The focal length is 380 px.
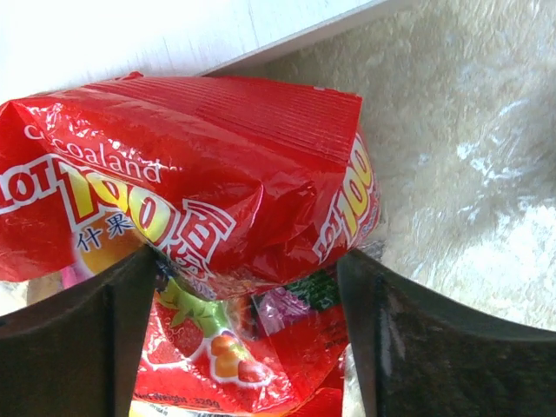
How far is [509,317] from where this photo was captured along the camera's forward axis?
0.546ft

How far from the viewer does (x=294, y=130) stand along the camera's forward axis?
0.358 ft

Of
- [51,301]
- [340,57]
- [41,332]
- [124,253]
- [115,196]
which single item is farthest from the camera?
[340,57]

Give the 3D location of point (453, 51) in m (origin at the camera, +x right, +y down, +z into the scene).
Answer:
(0.068, -0.061, 0.152)

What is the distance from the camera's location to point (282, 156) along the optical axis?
100 millimetres

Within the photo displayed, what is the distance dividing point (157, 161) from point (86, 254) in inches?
2.27

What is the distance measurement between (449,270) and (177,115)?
0.437ft

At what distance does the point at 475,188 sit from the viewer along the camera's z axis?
0.160 metres

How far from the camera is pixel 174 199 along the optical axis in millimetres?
99

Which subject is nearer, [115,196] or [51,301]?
[51,301]

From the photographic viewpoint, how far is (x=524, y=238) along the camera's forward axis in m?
0.159

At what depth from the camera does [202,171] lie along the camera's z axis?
0.094 meters

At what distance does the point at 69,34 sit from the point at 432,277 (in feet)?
0.569

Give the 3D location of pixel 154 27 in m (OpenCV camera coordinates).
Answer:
(-0.039, -0.057, 0.116)

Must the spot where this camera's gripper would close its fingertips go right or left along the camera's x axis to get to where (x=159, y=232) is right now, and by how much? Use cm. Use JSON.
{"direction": "left", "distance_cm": 2.1}

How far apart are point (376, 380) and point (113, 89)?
0.115 m

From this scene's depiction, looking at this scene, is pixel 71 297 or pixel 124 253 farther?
pixel 124 253

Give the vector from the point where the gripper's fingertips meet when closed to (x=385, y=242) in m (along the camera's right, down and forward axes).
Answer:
(0.061, -0.002, 0.026)

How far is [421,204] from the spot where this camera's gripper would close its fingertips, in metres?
0.079

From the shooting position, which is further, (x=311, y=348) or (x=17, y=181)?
(x=311, y=348)

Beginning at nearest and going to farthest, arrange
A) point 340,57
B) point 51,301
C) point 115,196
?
point 51,301 < point 115,196 < point 340,57

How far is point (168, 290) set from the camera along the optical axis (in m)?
0.140

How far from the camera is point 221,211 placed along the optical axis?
9.7 centimetres

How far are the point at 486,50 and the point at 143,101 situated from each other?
0.128 meters

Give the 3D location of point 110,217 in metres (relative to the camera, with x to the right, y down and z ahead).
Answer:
(-0.058, 0.003, 0.126)

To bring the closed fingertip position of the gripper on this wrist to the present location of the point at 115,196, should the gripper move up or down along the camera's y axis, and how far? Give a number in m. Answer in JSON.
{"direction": "up", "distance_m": 0.021}

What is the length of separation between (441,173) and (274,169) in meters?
0.096
